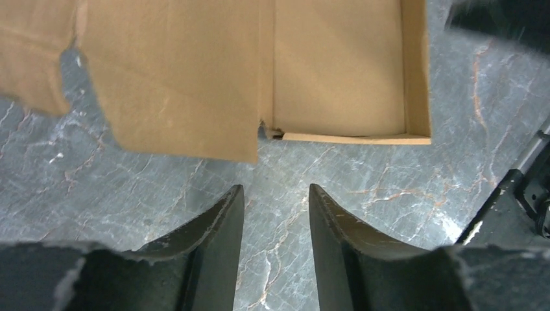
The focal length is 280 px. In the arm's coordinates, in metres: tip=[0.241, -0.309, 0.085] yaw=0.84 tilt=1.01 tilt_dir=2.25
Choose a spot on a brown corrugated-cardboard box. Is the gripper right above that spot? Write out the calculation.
Brown corrugated-cardboard box: at (207, 67)
Spot straight below the gripper: (252, 190)
Offset right in the picture ≈ -0.037 m
Offset up in the picture ≈ 0.070 m
Picture right, in the arm's axes = (cos(yaw), sin(yaw)) = (cos(0.84), sin(0.84)) = (0.667, 0.745)
Picture up, in the arm's axes = (-sin(yaw), cos(yaw)) = (-0.745, 0.667)
Move = offset right * picture right + offset up * picture up = -0.037 * (0.667, 0.745) + 0.070 * (-0.745, 0.667) = (-0.077, 0.019) m
Target = tip + move = (0.241, -0.309) + (-0.077, 0.019) = (0.164, -0.290) m
Distance to move = sqrt((-0.077)^2 + 0.019^2) = 0.079 m
Lined up (within 0.02 m)? 0.079 >= 0.02, so no
